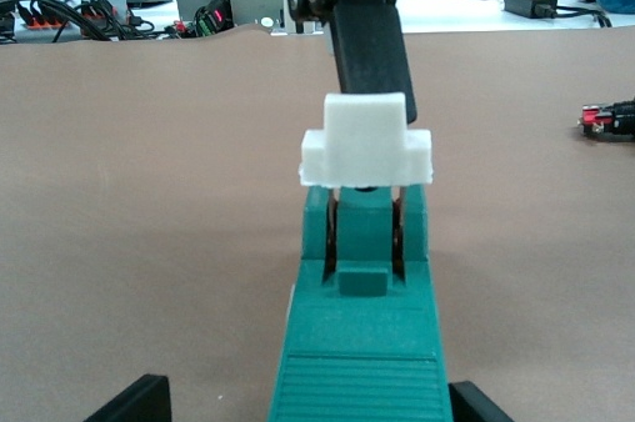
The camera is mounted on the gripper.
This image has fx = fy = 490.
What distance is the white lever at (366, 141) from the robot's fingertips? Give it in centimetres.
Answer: 8.8 centimetres
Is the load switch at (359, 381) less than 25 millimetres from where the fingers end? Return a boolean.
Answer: False
